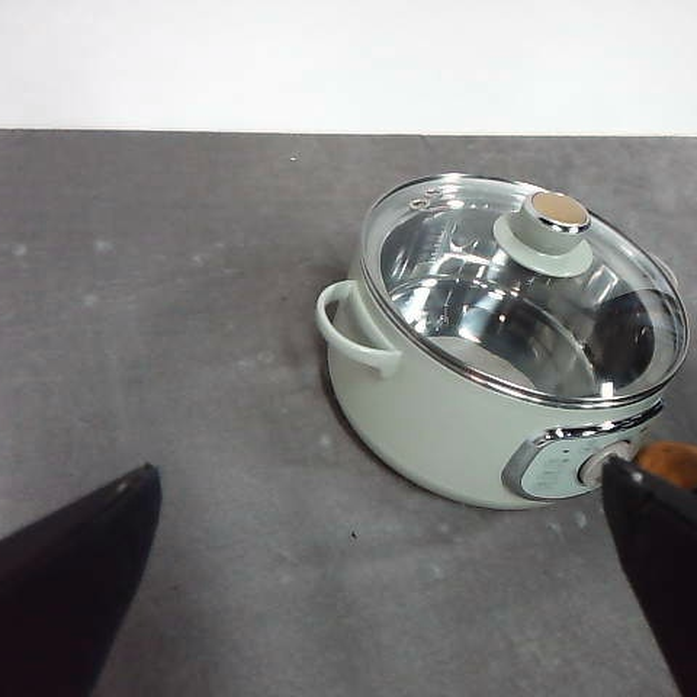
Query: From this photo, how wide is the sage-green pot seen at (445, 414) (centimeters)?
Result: 21.5 centimeters
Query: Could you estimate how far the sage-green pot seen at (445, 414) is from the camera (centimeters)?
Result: 40.2 centimeters
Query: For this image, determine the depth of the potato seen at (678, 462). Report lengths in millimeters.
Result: 500 millimeters
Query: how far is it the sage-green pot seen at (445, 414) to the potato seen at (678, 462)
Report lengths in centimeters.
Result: 21.4 centimeters
